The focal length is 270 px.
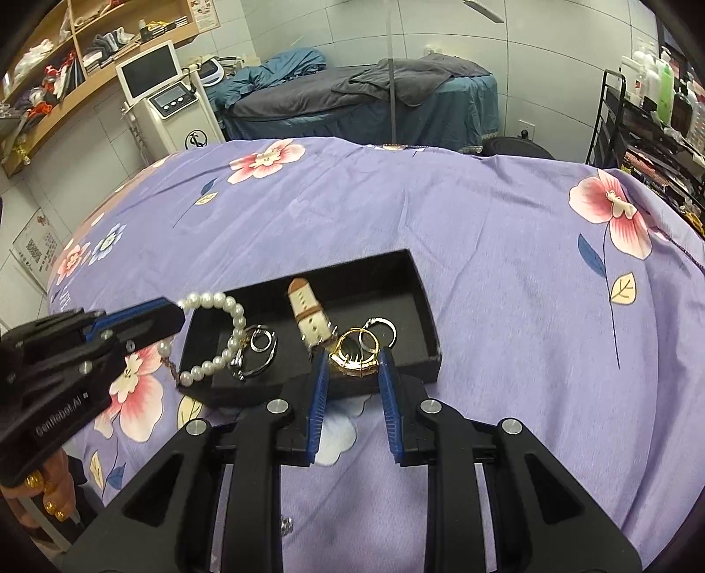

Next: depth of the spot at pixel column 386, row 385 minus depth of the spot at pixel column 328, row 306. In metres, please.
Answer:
Around -0.141 meters, I think.
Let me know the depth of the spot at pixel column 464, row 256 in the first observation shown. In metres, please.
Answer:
0.235 meters.
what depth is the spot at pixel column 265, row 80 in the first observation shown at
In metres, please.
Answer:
That's 1.312 meters.
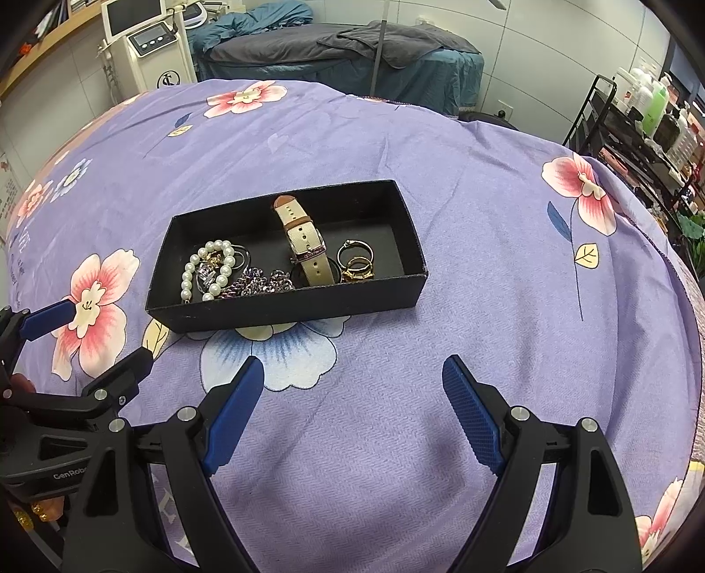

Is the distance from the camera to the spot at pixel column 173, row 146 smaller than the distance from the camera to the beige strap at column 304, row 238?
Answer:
No.
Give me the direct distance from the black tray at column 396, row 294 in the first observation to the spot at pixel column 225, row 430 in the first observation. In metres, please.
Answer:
0.181 meters
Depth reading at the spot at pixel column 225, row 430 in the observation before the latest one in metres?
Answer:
Around 0.070 meters.
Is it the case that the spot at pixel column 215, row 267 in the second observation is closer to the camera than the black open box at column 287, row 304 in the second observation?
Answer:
No.
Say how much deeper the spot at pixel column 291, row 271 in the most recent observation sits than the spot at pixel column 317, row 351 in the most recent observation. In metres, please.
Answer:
I'd say 0.034 meters.
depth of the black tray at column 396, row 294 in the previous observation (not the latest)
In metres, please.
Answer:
Maybe 0.229 meters.
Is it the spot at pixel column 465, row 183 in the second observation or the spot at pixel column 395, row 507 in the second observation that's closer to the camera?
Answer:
The spot at pixel column 395, row 507 in the second observation is in front.
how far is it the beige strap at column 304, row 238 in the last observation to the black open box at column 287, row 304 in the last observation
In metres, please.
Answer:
approx 0.043 meters
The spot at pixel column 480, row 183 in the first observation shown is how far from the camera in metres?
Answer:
Roughly 0.299 meters.
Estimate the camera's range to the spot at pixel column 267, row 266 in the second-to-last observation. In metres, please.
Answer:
It's about 0.289 meters away.
